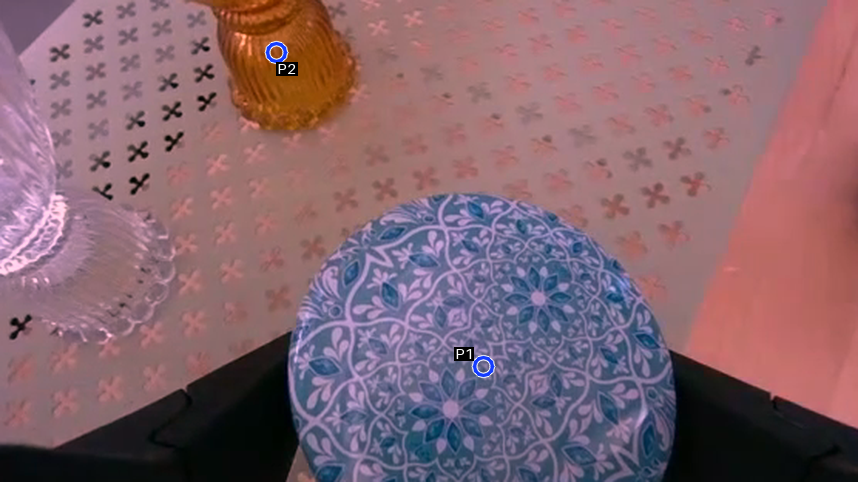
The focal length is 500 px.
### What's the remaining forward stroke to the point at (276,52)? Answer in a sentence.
I'd say 4.5cm.

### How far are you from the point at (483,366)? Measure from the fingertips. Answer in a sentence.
The point at (483,366) is 3.4cm away.

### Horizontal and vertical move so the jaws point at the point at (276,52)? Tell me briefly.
4.6cm to the left and 6.3cm up in the tool frame.

